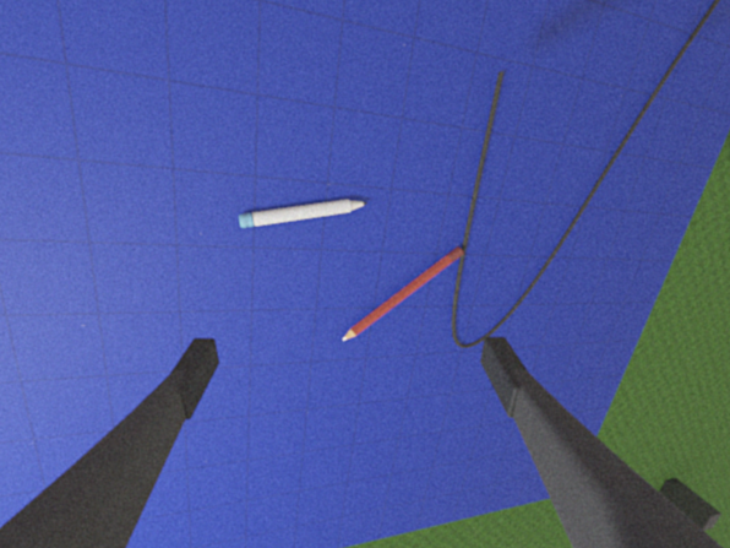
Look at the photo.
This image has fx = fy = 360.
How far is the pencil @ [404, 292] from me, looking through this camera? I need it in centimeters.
35.0 centimeters
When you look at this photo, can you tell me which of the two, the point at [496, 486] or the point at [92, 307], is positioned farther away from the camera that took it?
the point at [496, 486]
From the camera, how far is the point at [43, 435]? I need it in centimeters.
29.6 centimeters
